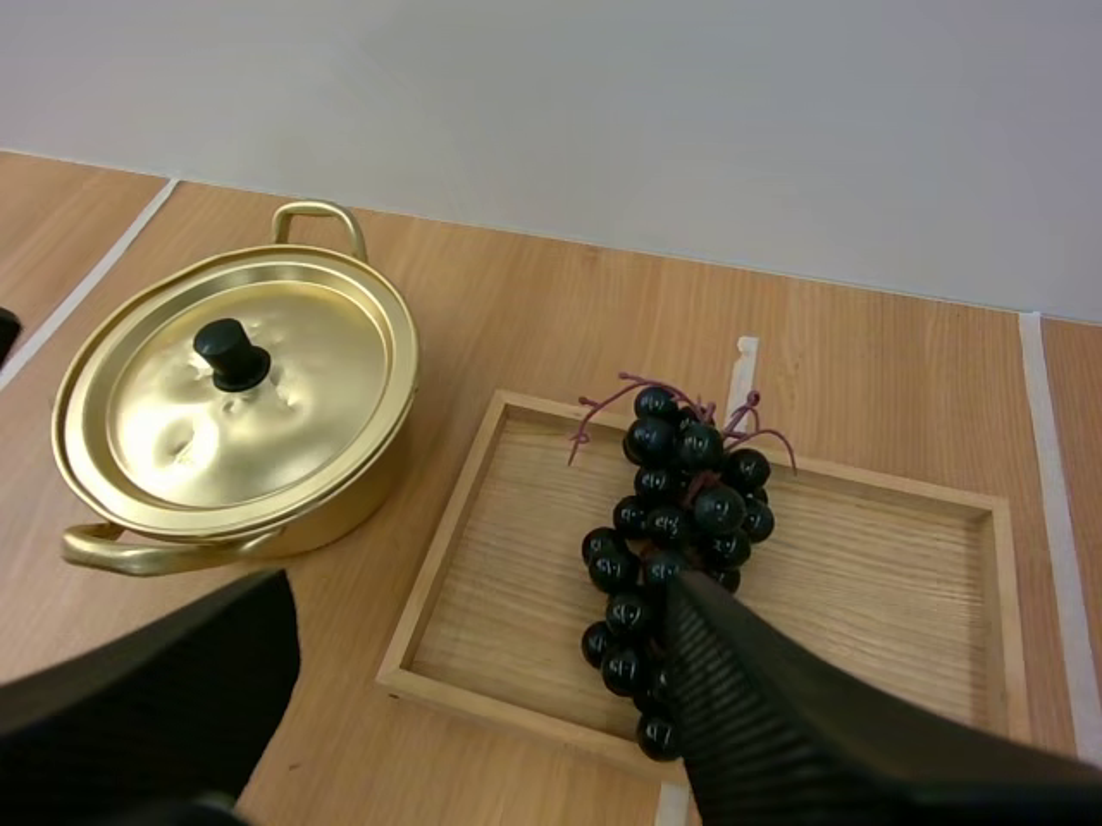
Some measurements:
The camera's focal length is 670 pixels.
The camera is thirty-two centimetres above the table.
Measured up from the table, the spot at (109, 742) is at twenty-four centimetres.
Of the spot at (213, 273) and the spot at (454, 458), the spot at (213, 273) is higher.
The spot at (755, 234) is three centimetres above the table.
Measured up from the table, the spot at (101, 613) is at zero centimetres.
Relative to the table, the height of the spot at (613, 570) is five centimetres.
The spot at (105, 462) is seven centimetres above the table.
